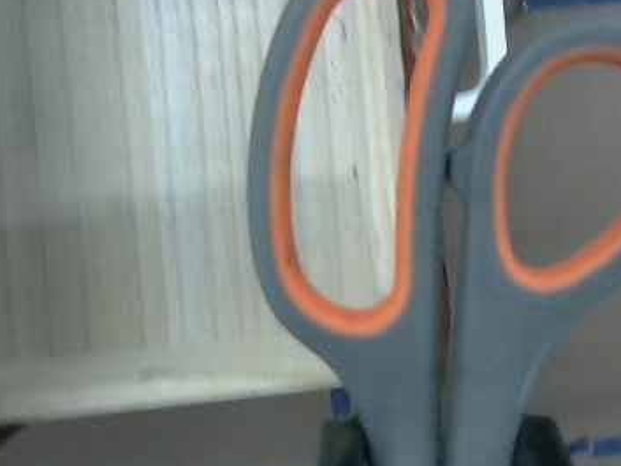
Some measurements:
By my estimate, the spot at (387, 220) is 29.1 centimeters from the camera.
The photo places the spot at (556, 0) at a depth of 43.0 centimeters.
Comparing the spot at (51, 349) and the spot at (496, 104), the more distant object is the spot at (51, 349).
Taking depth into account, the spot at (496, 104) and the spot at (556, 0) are 32.6 centimeters apart.
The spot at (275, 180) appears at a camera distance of 15.0 centimeters.
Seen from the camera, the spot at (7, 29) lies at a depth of 31.1 centimeters.
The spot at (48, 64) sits 31.3 centimeters from the camera.
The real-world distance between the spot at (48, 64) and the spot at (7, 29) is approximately 1.9 centimeters.
